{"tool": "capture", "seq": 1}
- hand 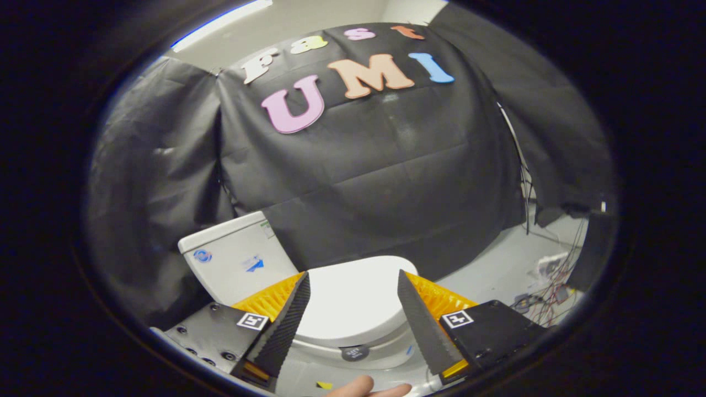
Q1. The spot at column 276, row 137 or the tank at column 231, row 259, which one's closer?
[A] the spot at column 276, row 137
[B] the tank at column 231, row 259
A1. B

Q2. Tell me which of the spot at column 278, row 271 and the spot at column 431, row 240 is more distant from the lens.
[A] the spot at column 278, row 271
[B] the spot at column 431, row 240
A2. B

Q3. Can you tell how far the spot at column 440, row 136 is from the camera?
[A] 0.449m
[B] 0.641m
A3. B

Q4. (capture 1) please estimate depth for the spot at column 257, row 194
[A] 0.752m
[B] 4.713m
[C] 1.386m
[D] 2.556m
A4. A

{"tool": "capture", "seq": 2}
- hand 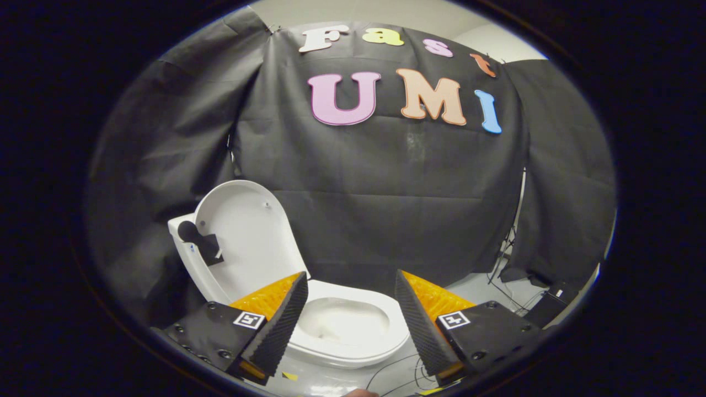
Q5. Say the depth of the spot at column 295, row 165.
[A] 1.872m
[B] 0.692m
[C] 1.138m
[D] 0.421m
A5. B

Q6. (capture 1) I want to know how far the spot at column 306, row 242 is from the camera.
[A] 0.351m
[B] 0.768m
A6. B

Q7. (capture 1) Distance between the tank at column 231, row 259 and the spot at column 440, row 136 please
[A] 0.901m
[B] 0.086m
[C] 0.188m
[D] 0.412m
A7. A

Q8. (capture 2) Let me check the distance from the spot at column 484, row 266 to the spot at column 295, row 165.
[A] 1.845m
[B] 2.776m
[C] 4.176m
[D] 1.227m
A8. D

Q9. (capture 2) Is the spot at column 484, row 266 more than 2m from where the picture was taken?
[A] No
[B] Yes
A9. A

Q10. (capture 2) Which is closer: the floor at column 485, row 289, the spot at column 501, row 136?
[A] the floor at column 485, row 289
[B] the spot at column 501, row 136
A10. B

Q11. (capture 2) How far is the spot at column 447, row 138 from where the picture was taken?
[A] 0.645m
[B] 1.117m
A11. A

